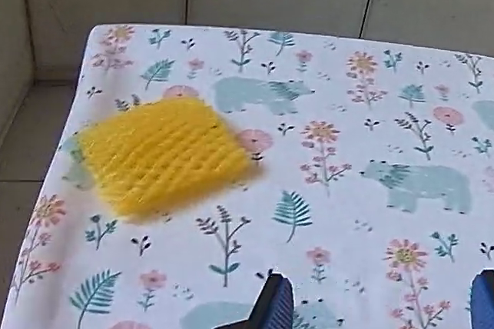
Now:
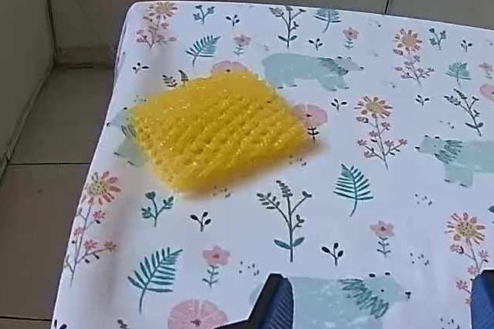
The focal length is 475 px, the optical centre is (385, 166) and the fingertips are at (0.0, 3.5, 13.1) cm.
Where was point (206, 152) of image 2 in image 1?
[147, 177]
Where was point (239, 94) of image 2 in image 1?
[183, 120]
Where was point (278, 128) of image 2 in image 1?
[220, 154]
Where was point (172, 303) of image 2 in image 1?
[109, 324]
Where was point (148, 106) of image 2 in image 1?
[96, 131]
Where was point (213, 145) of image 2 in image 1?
[154, 170]
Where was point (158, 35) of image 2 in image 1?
[115, 59]
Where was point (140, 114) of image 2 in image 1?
[87, 139]
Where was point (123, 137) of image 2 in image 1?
[72, 162]
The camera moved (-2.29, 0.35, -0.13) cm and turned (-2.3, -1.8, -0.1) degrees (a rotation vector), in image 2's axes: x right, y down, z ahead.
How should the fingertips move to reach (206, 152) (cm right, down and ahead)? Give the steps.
In image 1: (147, 177)
Lens distortion: too large to triangulate
Depth by eye ≈ 20.6 cm
Right of the camera ≈ -8.2 cm
Down from the camera ≈ -0.6 cm
From the fingertips = (right, down, depth) - fingertips = (-8.2, -0.6, 20.6) - (0.0, 3.5, 13.1) = (-8.2, -4.1, 7.5) cm
Would the fingertips close on that exact spot? no
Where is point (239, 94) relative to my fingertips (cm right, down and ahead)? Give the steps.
In image 1: (183, 120)
Lens distortion: too large to triangulate
Depth by eye ≈ 23.5 cm
Right of the camera ≈ -7.5 cm
Down from the camera ≈ -3.7 cm
From the fingertips = (right, down, depth) - fingertips = (-7.5, -3.7, 23.5) - (0.0, 3.5, 13.1) = (-7.5, -7.2, 10.4) cm
Would the fingertips close on that exact spot? no
